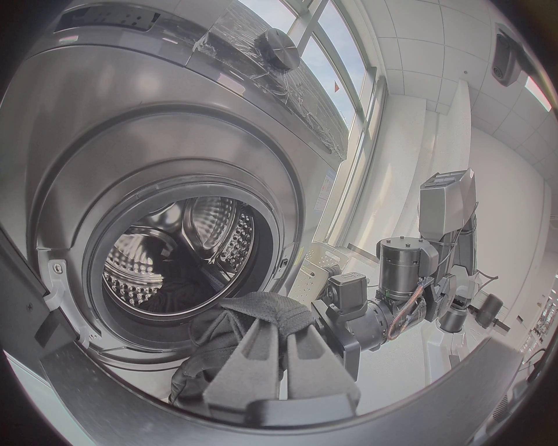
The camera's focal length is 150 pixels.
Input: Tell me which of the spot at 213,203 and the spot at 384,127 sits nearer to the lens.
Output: The spot at 213,203
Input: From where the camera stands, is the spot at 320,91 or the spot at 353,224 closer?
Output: The spot at 320,91
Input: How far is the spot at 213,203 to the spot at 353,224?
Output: Around 7.3 ft
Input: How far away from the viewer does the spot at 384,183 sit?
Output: Around 6.2 ft
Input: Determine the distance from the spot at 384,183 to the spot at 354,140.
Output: Around 2.5 ft
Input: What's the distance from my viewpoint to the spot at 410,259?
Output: Around 0.4 ft
